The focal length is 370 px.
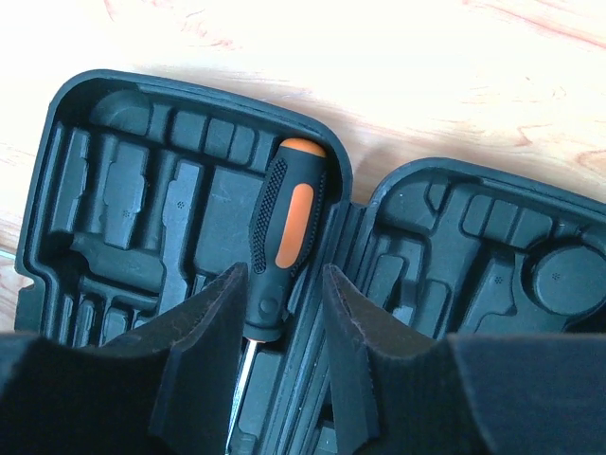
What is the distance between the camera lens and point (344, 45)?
18.1cm

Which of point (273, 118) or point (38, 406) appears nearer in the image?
point (38, 406)

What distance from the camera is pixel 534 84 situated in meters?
0.18

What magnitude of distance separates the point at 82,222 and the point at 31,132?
0.217 feet

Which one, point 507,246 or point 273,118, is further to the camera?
point 507,246

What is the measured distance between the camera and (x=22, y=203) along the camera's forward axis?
0.21 metres

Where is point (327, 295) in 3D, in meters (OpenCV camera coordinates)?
(0.009, 0.023, 0.119)

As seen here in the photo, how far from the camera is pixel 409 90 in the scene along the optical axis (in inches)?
7.19

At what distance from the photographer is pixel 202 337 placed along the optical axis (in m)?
0.08

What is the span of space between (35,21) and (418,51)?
0.645 feet

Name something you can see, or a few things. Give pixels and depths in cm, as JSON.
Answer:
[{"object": "orange inlay", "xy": [286, 237], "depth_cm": 16.3}]

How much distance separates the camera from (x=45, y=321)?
0.611 feet

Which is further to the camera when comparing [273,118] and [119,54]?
[119,54]

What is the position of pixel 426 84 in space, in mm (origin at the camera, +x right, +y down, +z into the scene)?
(63, -69, 182)

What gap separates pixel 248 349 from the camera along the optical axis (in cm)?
18.5

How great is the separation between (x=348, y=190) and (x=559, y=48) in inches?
4.88

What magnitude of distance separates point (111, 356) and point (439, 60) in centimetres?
19.0

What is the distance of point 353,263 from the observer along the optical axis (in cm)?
17.2
